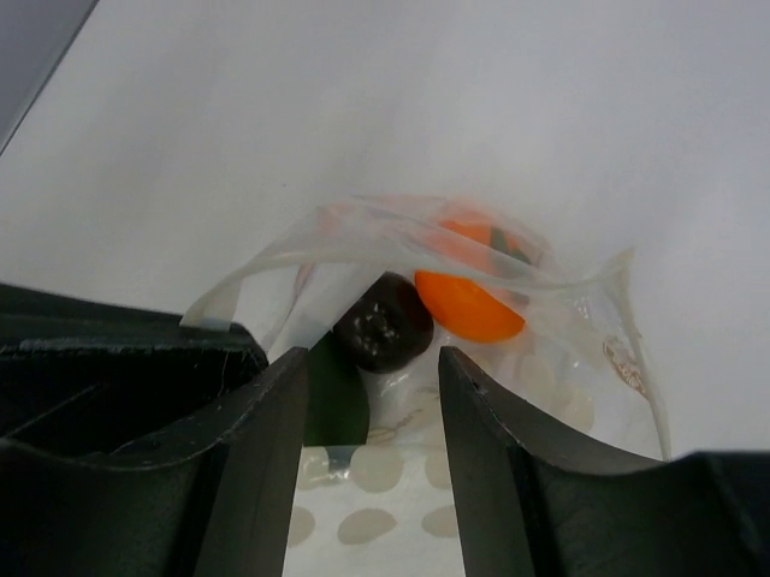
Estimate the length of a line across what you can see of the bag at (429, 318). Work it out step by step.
Actual span ≈ 18.0 cm
Endpoints: (423, 443), (436, 197)
Span in pixels = √((436 − 423)² + (443 − 197)²) = 246 px
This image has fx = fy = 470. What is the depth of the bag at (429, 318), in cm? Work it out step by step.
Depth = focal length × actual span / span in pixels = 470 × 18.0 / 246 = 34.4 cm
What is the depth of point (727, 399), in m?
0.300
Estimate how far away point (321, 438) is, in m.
0.288
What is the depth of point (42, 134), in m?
0.431
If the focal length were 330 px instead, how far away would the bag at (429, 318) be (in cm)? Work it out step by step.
Depth = focal length × actual span / span in pixels = 330 × 18.0 / 246 = 24.1 cm
